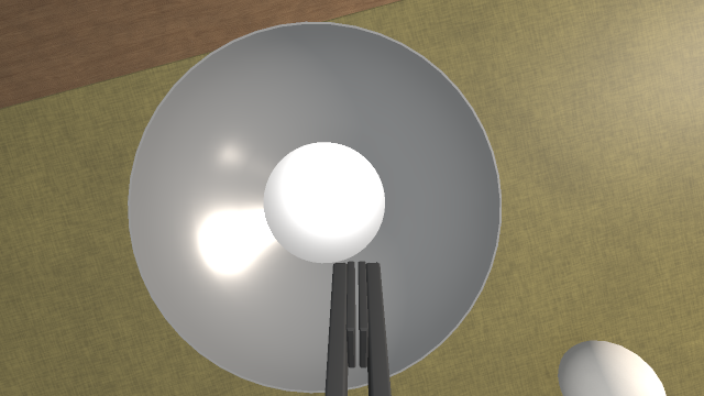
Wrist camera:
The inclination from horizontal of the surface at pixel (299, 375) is 81°.
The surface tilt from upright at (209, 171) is 42°.
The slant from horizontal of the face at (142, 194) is 84°.
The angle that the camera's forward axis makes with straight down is 4°.
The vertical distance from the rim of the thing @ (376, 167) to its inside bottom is 8.9cm.
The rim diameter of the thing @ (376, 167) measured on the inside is 23.5cm.
